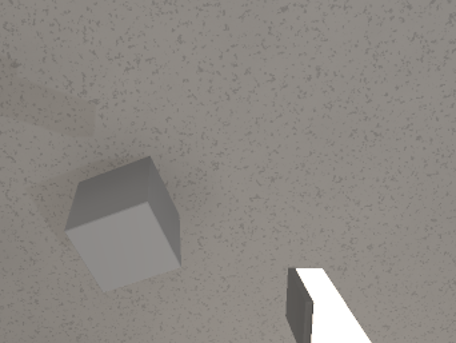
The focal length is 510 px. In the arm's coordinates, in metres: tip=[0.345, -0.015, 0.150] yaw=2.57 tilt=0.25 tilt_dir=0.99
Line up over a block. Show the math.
Block: at (126, 226)
Going straight down, the gripper lands at: (147, 113)
Gap right in the picture ≈ -0.010 m
Gap up in the picture ≈ -0.040 m
Picture right, in the arm's axes = (cos(yaw), sin(yaw)) = (cos(2.57), sin(2.57)) = (-0.841, 0.541)
Picture up, in the arm's axes = (-sin(yaw), cos(yaw)) = (-0.541, -0.841)
Move = gap right × picture right + gap up × picture up = -0.010 × (-0.841, 0.541) + (-0.040) × (-0.541, -0.841) = (0.030, 0.028) m
Target = tip + move = (0.345, -0.015) + (0.030, 0.028) = (0.375, 0.013) m
Length of the move = √(0.030² + 0.028²) = 0.041 m
Lined up before the move (within 0.02 m)? 0.041 ≥ 0.02, so no
